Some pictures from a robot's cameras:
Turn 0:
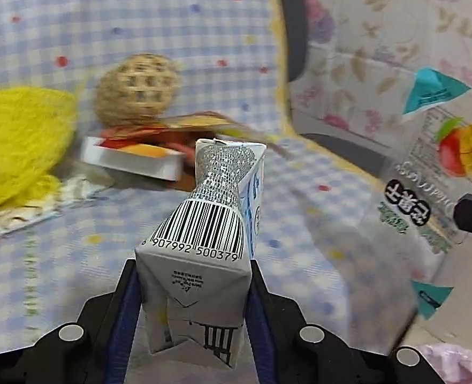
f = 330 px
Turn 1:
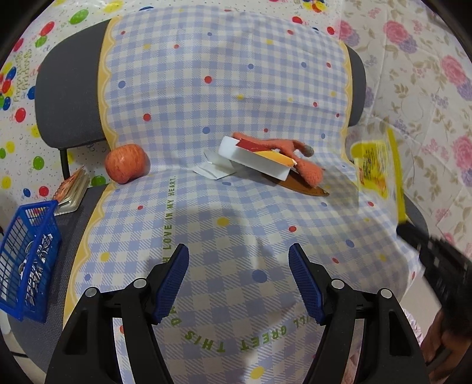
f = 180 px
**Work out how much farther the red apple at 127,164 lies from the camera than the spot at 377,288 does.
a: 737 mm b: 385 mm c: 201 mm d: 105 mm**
d: 105 mm

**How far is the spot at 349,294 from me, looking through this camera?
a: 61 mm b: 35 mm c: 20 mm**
a: 61 mm

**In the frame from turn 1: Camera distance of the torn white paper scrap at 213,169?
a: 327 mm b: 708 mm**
a: 327 mm

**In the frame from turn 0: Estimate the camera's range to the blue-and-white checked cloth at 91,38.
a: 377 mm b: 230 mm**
a: 377 mm

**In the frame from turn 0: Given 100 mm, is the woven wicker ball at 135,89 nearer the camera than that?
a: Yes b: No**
b: No

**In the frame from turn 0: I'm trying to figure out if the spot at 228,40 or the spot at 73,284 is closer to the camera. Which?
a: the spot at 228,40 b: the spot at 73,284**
b: the spot at 73,284

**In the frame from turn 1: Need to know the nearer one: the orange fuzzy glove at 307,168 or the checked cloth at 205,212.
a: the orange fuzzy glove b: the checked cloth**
b: the checked cloth

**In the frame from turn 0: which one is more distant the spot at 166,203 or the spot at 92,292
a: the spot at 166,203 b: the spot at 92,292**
a: the spot at 166,203

